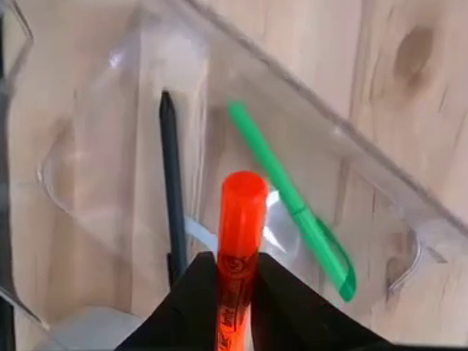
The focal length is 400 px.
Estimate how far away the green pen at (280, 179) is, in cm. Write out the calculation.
Real size ~ 14.4 cm
Edge pixels: (228, 102), (355, 292)
Size in pixels = sqrt((355 - 228)**2 + (292 - 102)**2) = 229 px
Distance from the camera = focal length * real size / size in pixels = 400 * 14.4 / 229 = 25.2 cm
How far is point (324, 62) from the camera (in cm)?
22.7
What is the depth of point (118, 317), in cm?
29.5
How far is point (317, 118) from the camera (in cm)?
23.5
